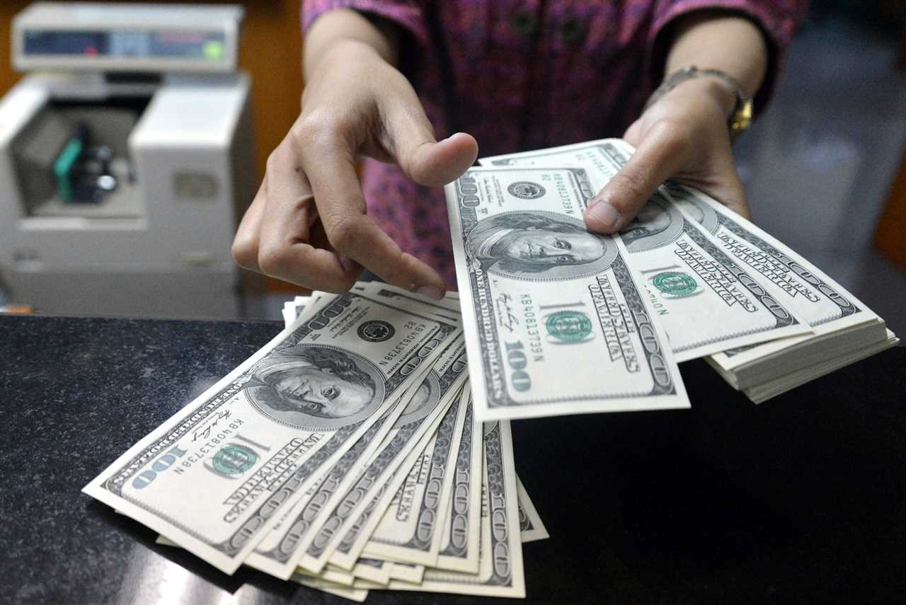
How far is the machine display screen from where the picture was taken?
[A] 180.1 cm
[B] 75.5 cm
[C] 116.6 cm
B

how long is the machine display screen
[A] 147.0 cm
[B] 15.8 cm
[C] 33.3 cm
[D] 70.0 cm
B

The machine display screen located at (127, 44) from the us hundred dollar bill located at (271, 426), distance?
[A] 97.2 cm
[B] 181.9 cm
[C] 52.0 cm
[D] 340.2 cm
C

